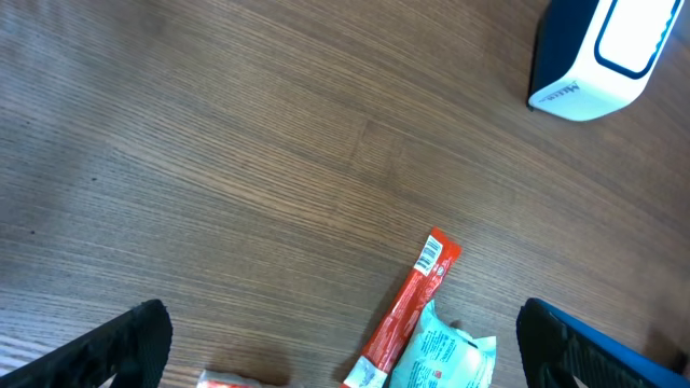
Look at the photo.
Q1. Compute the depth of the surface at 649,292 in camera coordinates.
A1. 16.1 in

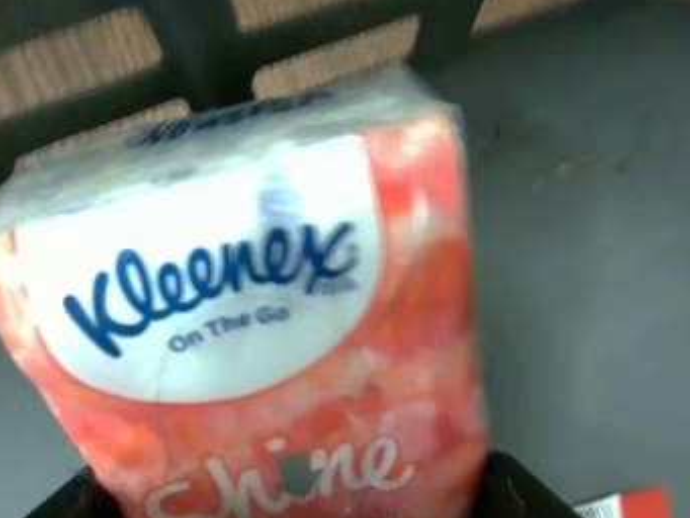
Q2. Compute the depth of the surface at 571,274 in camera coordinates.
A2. 4.8 in

